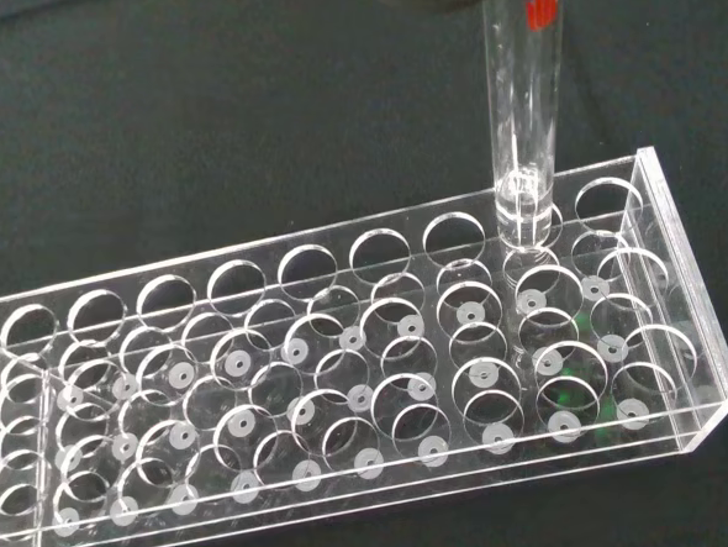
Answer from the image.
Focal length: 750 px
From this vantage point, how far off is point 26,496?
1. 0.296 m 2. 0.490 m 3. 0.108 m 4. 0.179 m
1. 0.296 m
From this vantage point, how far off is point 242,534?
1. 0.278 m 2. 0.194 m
1. 0.278 m
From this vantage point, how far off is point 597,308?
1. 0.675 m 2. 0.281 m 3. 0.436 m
2. 0.281 m
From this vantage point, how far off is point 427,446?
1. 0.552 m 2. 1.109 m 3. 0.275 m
3. 0.275 m
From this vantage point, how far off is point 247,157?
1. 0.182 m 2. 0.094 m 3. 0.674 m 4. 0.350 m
4. 0.350 m
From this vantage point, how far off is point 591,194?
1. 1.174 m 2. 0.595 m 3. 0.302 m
3. 0.302 m
